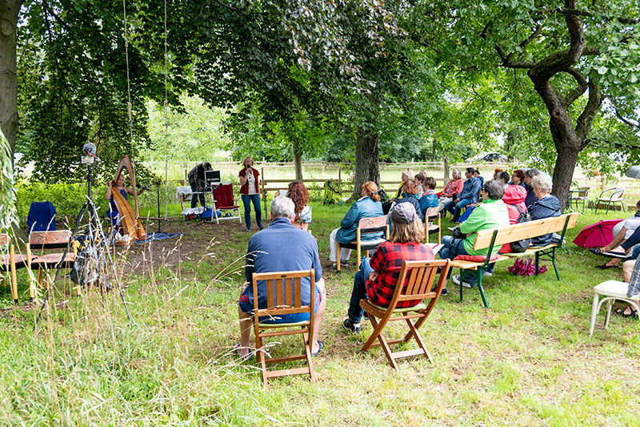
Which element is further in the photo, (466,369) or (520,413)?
(466,369)

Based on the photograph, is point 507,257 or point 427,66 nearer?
point 507,257

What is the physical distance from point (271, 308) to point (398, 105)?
9522 millimetres

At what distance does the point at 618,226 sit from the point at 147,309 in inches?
261

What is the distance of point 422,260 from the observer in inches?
143

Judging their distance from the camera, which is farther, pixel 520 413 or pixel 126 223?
pixel 126 223

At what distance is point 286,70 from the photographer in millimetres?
8094

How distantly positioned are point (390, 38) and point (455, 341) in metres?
5.68

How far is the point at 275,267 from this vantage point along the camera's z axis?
3375mm

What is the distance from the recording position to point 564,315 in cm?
487

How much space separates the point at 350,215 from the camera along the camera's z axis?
6.28m

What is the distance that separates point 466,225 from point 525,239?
0.82 metres

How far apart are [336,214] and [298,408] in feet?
32.6

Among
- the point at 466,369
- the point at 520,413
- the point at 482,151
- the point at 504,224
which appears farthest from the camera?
the point at 482,151

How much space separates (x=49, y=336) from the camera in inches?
116

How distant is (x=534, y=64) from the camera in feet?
27.6

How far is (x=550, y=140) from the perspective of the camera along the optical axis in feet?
36.0

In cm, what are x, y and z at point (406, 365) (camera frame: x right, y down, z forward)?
(71, 124, 370)

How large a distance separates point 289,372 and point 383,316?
0.85 meters

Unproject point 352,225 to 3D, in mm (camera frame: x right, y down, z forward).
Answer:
(451, 167, 6320)

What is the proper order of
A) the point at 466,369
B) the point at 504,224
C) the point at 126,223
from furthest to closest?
the point at 126,223 > the point at 504,224 > the point at 466,369

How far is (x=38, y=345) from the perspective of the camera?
322cm

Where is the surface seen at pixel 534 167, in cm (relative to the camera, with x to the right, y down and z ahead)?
(590, -128, 1249)
